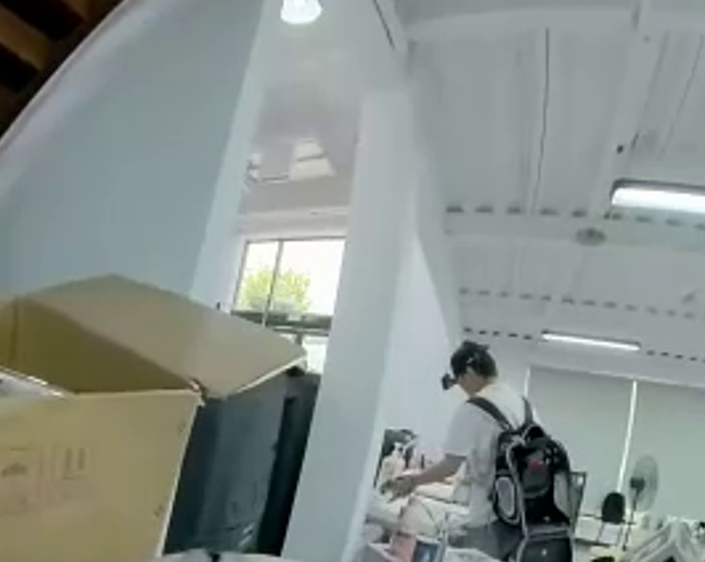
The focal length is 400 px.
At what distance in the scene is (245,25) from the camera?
3.460 ft

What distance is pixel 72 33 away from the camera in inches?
46.12

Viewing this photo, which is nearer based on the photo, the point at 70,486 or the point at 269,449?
the point at 70,486

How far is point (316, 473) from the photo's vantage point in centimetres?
136.6

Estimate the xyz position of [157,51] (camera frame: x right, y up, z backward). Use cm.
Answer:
(-57.7, 79.5, -117.8)

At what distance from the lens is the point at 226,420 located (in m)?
0.972

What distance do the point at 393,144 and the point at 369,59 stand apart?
0.372m

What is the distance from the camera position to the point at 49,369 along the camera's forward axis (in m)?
0.556

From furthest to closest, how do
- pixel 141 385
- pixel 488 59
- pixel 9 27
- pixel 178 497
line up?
pixel 488 59 → pixel 9 27 → pixel 178 497 → pixel 141 385

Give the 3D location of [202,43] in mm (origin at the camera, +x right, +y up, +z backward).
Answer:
(-389, 726, -1094)

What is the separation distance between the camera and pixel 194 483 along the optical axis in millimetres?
883

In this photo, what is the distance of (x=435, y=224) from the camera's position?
312.3cm

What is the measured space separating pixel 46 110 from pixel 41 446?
1.811 metres

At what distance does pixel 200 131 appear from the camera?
0.949m

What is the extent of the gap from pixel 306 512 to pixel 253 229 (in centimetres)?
467.0

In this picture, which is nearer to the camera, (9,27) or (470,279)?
(9,27)

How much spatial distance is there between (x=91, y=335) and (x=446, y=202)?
3.052m

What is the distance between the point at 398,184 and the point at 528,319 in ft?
12.351

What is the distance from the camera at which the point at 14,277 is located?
105.3cm

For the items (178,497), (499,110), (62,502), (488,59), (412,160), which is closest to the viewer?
(62,502)

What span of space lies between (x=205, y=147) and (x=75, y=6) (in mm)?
895

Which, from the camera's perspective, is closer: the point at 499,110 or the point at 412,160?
the point at 412,160

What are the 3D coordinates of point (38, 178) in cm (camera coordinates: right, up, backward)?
(-112.8, 45.2, -120.9)
